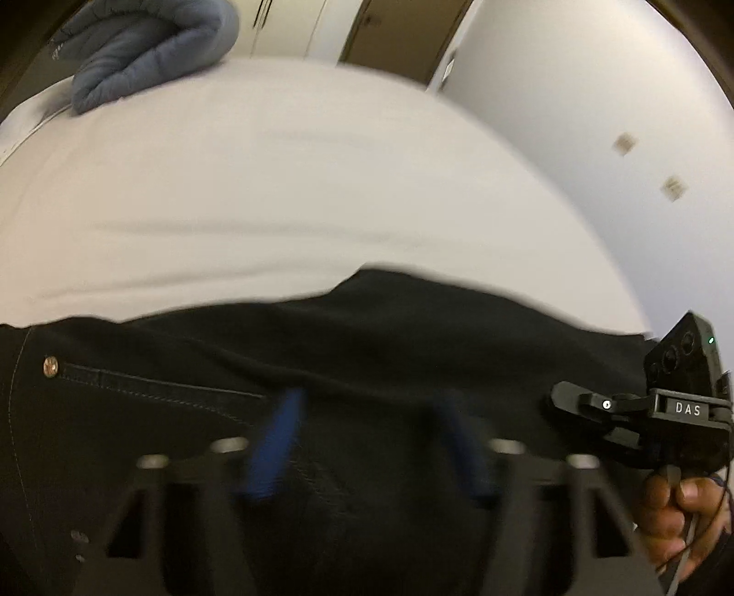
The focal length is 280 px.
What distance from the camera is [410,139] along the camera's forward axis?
412mm

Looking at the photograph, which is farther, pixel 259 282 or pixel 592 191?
pixel 592 191

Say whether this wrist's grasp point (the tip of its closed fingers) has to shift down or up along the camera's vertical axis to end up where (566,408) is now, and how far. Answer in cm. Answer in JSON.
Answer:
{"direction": "down", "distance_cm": 2.8}

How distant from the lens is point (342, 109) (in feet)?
1.41

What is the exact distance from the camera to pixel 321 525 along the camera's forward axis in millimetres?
90

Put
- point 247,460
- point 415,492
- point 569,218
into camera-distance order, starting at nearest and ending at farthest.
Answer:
point 247,460
point 415,492
point 569,218

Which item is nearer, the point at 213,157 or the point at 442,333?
the point at 442,333

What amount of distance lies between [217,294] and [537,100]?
206.8 centimetres

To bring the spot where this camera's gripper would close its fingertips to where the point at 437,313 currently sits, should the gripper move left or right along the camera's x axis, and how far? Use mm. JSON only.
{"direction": "right", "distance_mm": 44}

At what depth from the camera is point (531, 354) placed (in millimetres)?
179

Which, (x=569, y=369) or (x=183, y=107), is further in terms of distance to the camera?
(x=183, y=107)

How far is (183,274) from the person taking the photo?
166mm

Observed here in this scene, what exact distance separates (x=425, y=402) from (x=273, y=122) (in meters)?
0.40

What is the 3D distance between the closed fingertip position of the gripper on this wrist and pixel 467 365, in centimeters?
6.9

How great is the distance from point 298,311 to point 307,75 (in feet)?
2.81

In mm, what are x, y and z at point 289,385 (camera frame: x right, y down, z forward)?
(-38, 36, 129)

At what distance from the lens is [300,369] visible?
137 millimetres

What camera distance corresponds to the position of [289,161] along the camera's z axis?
0.27 meters

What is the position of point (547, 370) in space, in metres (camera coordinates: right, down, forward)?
(0.132, 0.044, 0.177)

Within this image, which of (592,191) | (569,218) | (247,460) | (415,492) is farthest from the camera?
(592,191)

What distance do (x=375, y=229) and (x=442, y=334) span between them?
0.12 metres

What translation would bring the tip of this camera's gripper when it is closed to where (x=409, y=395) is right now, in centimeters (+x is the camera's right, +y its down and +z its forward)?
(2.1, 0.9, 1.2)

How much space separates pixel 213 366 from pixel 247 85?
66.1 cm

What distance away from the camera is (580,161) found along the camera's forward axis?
1045 mm

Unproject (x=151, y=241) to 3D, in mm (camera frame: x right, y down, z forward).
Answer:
(-174, -56, 171)

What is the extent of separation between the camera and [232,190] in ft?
0.73

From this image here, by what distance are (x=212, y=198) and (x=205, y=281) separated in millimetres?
97
